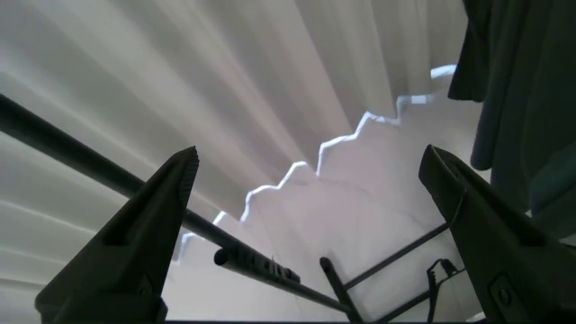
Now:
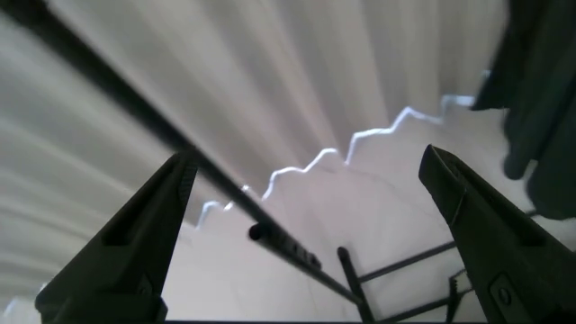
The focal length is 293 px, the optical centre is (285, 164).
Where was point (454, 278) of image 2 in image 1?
[431, 270]
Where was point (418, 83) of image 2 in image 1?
[372, 89]
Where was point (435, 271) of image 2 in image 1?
[415, 266]
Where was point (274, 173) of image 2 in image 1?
[248, 194]
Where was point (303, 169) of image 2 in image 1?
[277, 186]
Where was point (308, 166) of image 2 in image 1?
[281, 182]
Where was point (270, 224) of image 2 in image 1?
[236, 247]
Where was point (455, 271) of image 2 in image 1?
[432, 263]
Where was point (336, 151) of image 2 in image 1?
[305, 164]
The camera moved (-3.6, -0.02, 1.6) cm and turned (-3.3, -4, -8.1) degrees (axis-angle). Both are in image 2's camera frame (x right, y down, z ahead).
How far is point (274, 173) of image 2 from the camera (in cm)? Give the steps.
In image 1: (248, 194)
Lens distortion: small
Without the rotation = (248, 194) rotated by (3.3, 4, 8.1) degrees = (266, 173)
Parallax in x = 266 - 274 = -8 px, too small to triangulate
Depth by eye: about 135.8 cm
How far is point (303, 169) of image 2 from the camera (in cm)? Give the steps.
In image 1: (277, 186)
Lens distortion: small
Without the rotation = (277, 186) rotated by (3.3, 4, 8.1) degrees = (296, 169)
Parallax in x = 296 - 303 = -7 px, too small to triangulate
Depth by eye: about 133.0 cm
